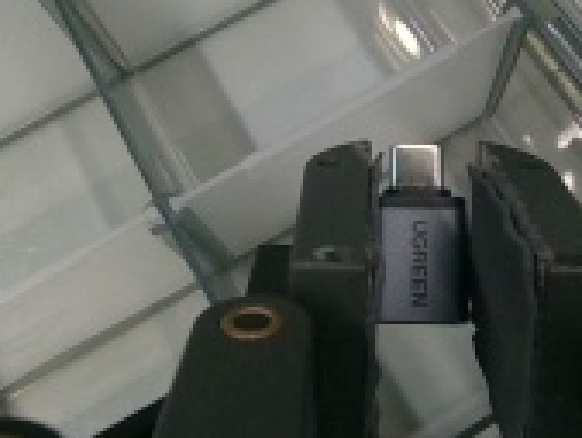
What is the distance between the camera and the surface at (x=421, y=5), in cm?

approximately 16.0 centimetres

is the small dark USB adapter nearer to camera compared to the surface at (x=70, y=60)

yes

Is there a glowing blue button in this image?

no

Range to the surface at (x=549, y=132), in cm?

approximately 14.7 centimetres

